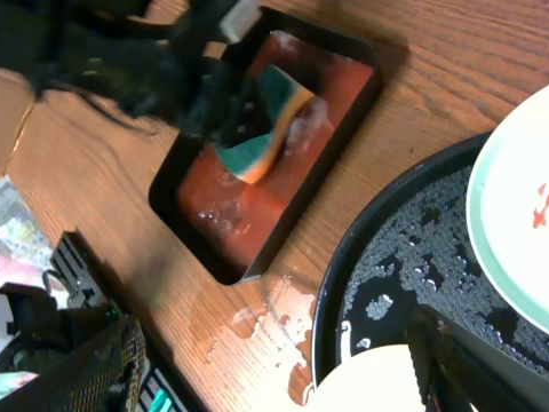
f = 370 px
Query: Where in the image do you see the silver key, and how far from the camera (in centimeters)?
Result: no silver key in this image
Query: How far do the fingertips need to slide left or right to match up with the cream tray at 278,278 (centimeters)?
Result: cream tray not visible
